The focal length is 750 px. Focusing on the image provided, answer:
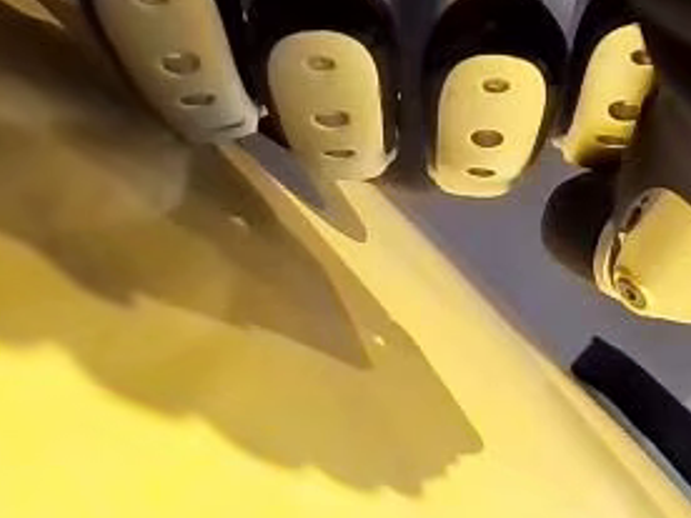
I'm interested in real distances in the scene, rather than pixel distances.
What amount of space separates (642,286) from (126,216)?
0.061m

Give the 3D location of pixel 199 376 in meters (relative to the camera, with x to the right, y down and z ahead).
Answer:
(-0.016, 0.013, 0.093)

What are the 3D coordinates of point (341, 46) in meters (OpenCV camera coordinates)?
(0.000, -0.022, 0.078)

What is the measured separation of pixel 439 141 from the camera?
11.9 cm

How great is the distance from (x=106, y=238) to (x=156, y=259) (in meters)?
0.012

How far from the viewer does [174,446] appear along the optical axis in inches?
3.33

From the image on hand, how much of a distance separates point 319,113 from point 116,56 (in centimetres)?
2.1

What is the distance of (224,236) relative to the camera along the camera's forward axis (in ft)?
0.223

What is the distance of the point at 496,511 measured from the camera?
7.9 centimetres

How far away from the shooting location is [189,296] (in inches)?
3.70

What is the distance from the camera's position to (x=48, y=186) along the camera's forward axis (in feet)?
0.304

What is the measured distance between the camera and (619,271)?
100mm

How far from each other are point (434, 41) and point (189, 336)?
4.6cm

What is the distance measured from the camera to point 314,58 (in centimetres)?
8.0

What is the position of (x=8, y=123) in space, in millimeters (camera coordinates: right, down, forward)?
(-20, -9, 52)

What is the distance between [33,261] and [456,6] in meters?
0.061

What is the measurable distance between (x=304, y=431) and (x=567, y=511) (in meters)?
0.032

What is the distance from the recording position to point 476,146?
0.127 metres
